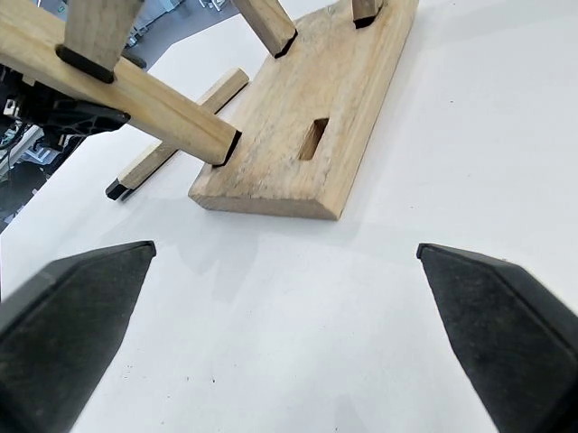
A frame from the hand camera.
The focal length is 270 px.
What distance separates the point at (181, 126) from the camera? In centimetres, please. Around 20.7 cm.
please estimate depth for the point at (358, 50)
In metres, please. It's 0.205 m away.
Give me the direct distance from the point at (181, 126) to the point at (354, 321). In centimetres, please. Looks like 18.3 cm.
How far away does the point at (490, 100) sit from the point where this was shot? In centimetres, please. The depth is 15.5 cm.
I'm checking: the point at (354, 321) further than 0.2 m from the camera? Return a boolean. False
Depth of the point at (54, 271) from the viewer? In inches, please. The point at (54, 271) sits about 2.4 in away.
